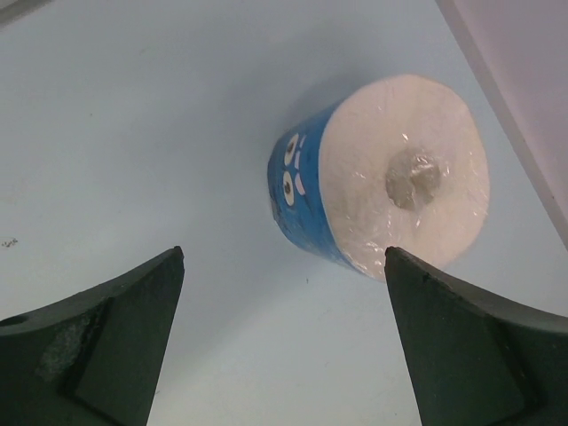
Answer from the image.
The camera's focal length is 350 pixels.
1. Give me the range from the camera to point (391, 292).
143 mm
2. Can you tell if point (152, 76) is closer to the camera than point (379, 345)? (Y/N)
Y
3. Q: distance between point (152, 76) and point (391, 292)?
208 mm
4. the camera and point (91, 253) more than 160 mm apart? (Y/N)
Y
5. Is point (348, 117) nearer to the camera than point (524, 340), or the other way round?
Point (524, 340)
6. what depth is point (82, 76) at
224 mm
